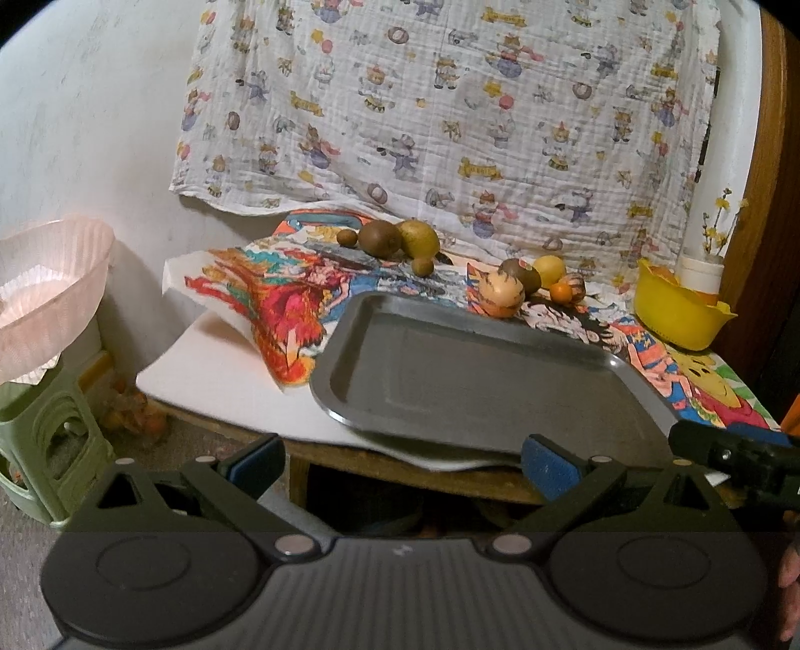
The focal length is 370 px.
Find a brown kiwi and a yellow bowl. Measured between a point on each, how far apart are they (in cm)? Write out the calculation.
Brown kiwi: pixel (379, 238), depth ≈ 47.8 cm
Yellow bowl: pixel (673, 312), depth ≈ 47.6 cm
Offset in the image plane ≈ 47.3 cm
Depth offset = 47.8 - 47.6 = 0.2 cm
Total distance = sqrt(offset in the image plane^2 + depth offset^2) = sqrt(47.3^2 + 0.2^2) = 47.3 cm
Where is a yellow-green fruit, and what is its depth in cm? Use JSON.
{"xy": [420, 240], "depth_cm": 51.0}
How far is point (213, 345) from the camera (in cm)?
24.0
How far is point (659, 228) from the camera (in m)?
0.56
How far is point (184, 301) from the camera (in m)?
0.73
